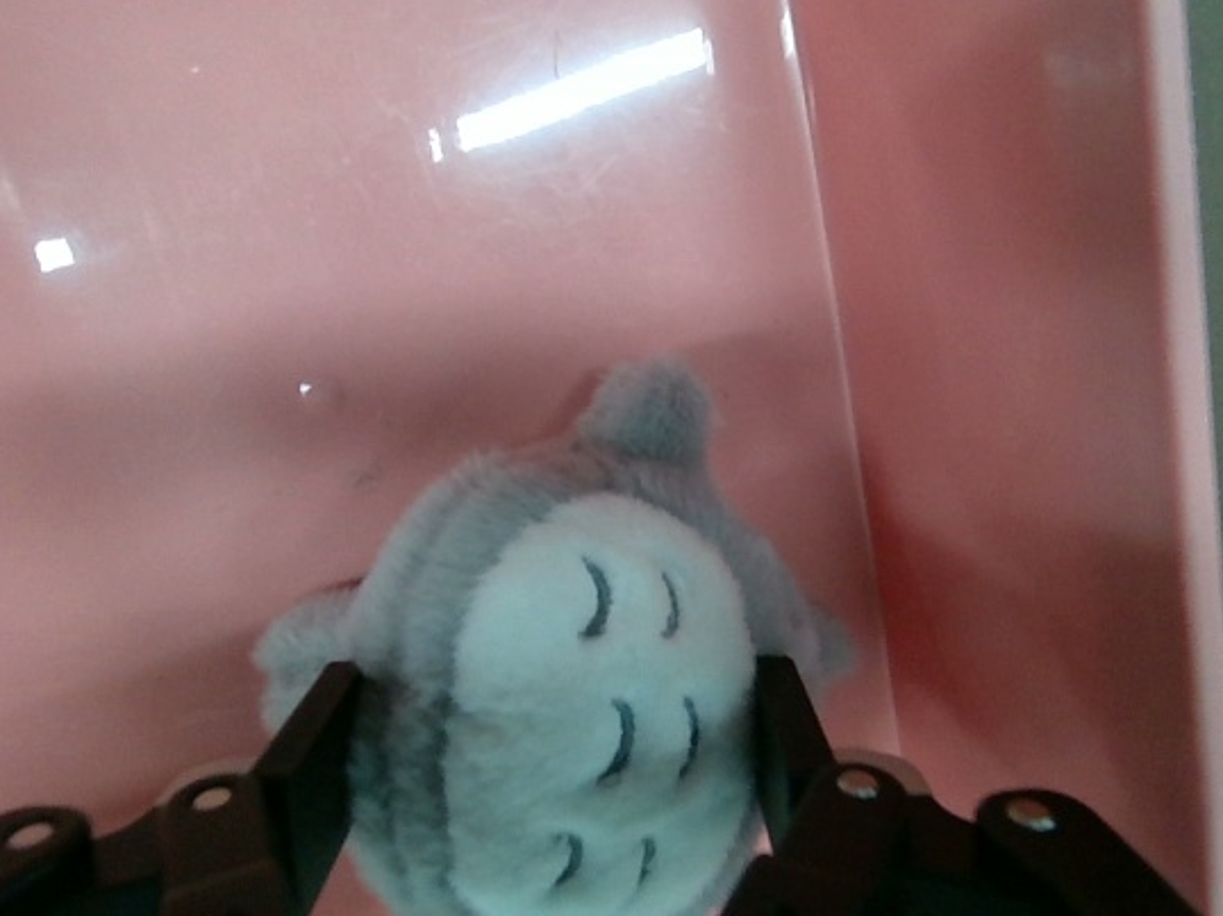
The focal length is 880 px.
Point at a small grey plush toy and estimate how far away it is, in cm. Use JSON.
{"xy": [560, 621], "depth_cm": 13.0}
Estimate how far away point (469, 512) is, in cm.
14.2
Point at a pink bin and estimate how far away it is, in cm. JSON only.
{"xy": [312, 144], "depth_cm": 17.4}
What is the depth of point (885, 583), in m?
0.19
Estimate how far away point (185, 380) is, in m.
0.18
